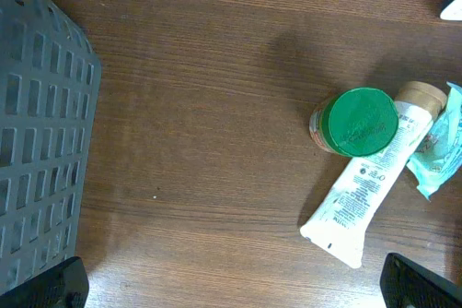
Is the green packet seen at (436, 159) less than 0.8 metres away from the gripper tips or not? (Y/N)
Y
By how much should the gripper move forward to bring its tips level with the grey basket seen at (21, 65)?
6 inches
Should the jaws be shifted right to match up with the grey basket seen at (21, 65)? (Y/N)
N
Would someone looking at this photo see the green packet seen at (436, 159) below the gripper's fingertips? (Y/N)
N
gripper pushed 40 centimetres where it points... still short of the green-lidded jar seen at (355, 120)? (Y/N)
N
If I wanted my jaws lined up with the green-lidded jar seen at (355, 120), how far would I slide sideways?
Right by 4 inches
